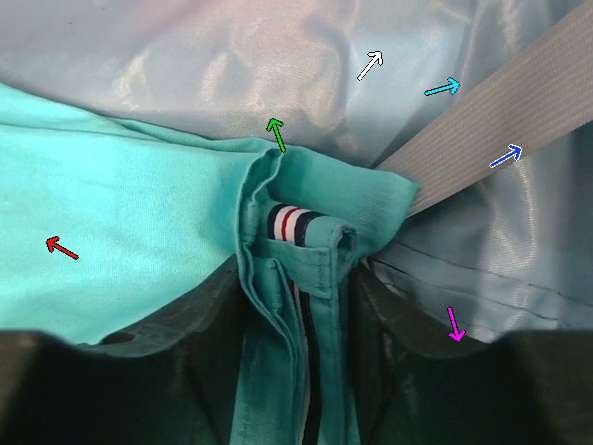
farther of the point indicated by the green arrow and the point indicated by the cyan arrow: the point indicated by the green arrow
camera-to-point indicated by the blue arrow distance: 9.5 cm
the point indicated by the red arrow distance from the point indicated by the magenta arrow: 15.2 cm
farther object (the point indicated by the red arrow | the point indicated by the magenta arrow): the point indicated by the red arrow
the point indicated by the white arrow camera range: 13.6 cm
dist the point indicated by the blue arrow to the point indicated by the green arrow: 8.2 cm
